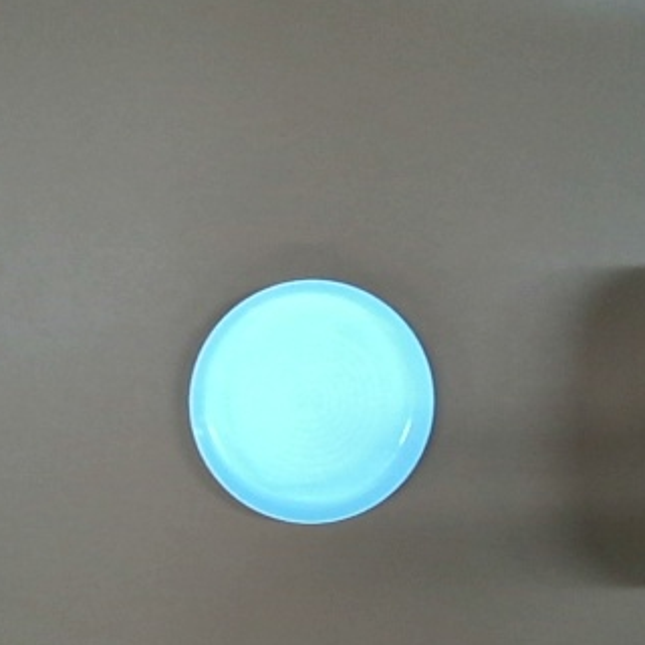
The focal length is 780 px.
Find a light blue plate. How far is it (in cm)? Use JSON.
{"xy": [313, 404], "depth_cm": 60.8}
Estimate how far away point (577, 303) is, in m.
0.62
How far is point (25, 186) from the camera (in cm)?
59.6
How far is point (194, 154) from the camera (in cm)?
59.9
